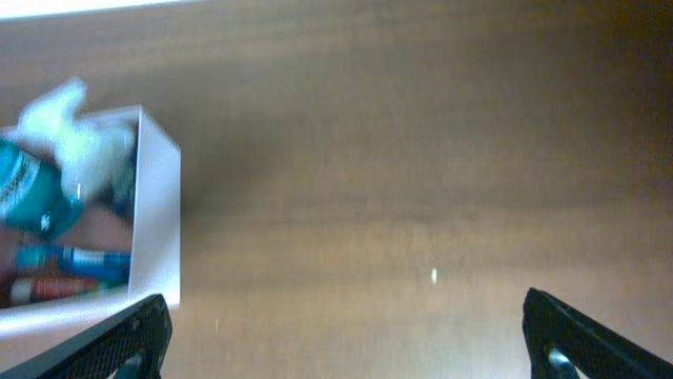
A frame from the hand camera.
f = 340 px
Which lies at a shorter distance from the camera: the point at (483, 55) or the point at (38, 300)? point at (38, 300)
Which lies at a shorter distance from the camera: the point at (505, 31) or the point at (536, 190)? point at (536, 190)
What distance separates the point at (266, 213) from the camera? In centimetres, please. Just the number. 40.5
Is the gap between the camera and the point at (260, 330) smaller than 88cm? Yep.
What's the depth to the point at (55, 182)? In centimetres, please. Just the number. 37.7
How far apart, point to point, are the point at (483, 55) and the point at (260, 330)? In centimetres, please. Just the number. 46.4
